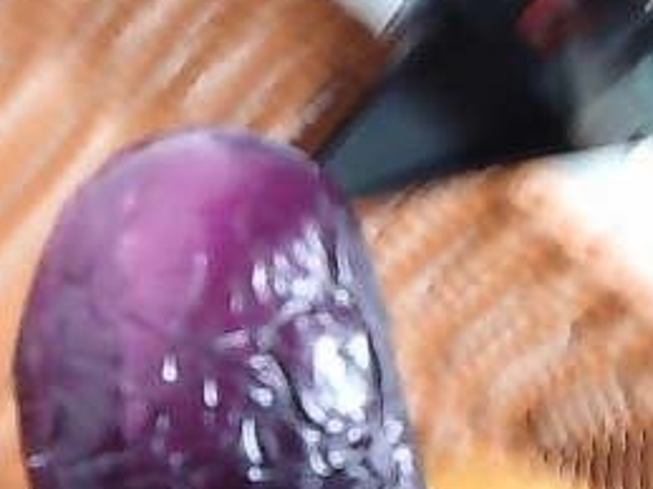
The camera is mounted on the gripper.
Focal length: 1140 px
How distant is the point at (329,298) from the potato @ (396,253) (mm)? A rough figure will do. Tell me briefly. No potato in view, so I can't say.
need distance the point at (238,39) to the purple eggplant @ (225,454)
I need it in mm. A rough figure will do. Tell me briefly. roughly 230 millimetres
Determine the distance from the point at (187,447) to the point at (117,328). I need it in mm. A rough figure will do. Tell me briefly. roughly 11 millimetres
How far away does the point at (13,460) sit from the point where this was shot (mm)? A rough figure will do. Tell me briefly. The point at (13,460) sits about 271 millimetres away.
